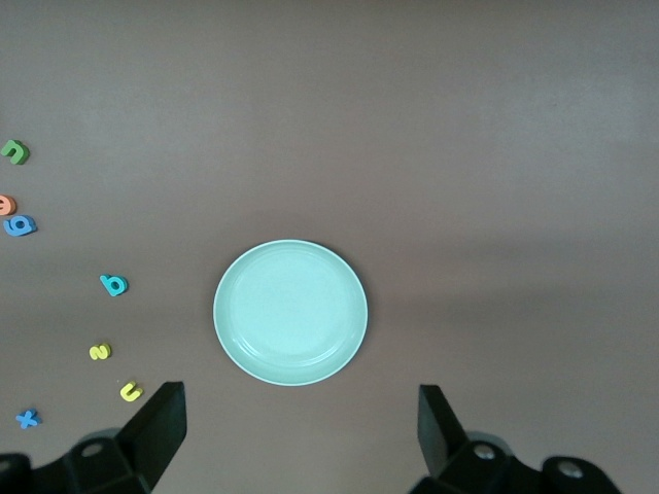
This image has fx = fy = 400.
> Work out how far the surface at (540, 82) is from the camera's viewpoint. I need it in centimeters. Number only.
48.0
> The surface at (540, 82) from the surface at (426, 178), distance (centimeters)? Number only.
17.6
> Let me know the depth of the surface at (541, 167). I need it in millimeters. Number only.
499
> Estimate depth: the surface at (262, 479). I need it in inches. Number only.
23.2
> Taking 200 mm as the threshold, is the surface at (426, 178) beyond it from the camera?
yes
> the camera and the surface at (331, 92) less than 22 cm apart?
no
